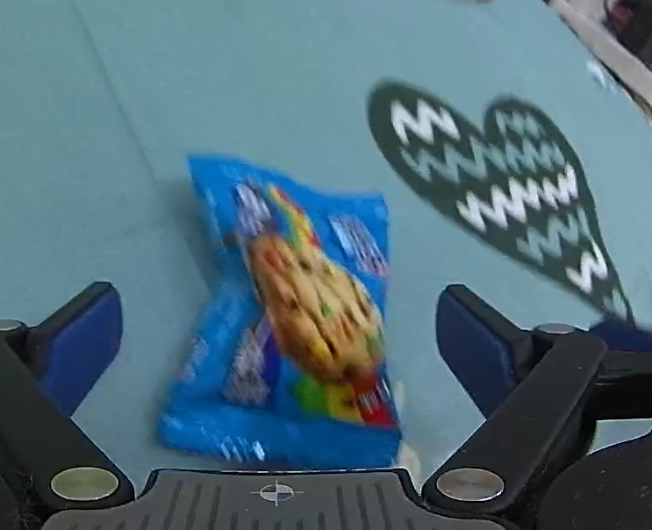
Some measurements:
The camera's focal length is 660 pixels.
**Question:** How far away does pixel column 174, row 96 sit from the point where this was shot? Roughly is fine.
**Answer:** 24 centimetres

**Question:** Which is more close to camera, pixel column 224, row 346 or pixel column 426, row 426?
**Answer:** Pixel column 224, row 346

**Question:** Find the depth of pixel column 420, row 366. Roughly is fine.
**Answer:** 22 centimetres

**Question:** Of pixel column 475, row 458 and pixel column 273, row 328, which lies nearer to the camera?
**Answer:** Pixel column 475, row 458

**Question:** How far is pixel column 271, row 188 from me, looking through this camera? Roughly is fine.
**Answer:** 19 centimetres

**Question:** Not the pixel distance, the real one: how far is pixel column 426, row 426 from pixel column 475, row 458? Roughly is fine.
**Answer:** 14 centimetres

